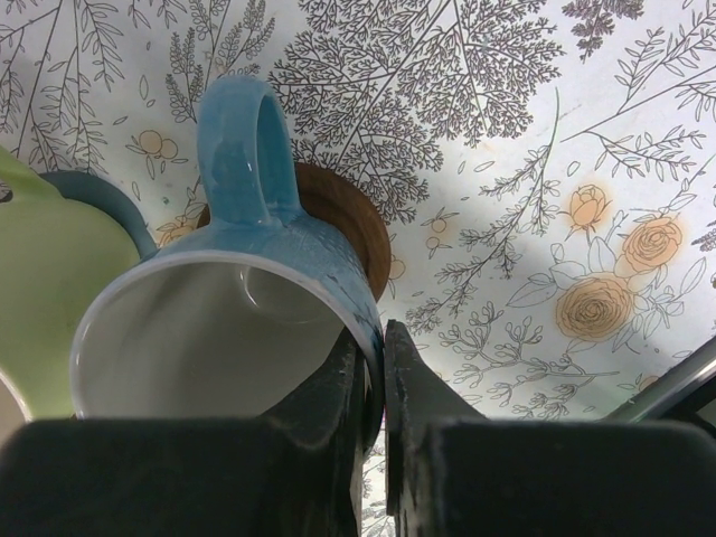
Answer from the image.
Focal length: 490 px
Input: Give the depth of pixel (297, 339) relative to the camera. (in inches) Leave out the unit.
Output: 7.8
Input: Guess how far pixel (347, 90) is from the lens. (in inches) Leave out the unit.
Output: 7.7
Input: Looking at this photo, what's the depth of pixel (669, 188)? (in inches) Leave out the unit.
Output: 8.2
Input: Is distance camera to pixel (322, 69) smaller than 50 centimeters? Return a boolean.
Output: True
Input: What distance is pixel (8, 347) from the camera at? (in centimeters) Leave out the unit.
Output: 13.8
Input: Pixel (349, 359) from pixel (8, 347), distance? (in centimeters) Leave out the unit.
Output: 10.0
